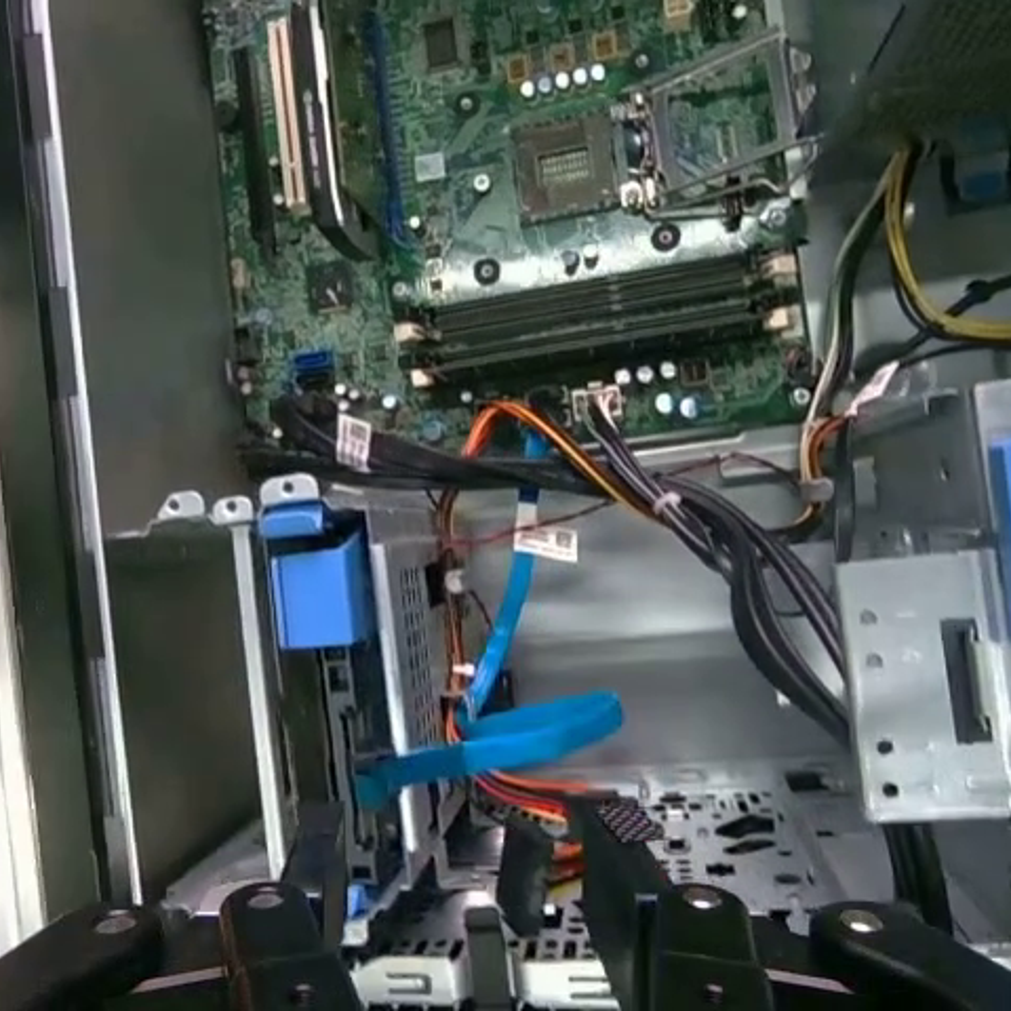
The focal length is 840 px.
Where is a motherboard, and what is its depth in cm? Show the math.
Position in the image: (491, 199)
Endpoints: (226, 224), (801, 224)
Apparent size = 801 − 226 = 575 px
Real size ≈ 25.5 cm
Distance = focal length × real size ÷ apparent size = 840 × 25.5 ÷ 575 = 37.3 cm
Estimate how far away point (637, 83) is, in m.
0.35
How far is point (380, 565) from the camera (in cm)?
24.2
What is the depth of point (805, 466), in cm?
31.5
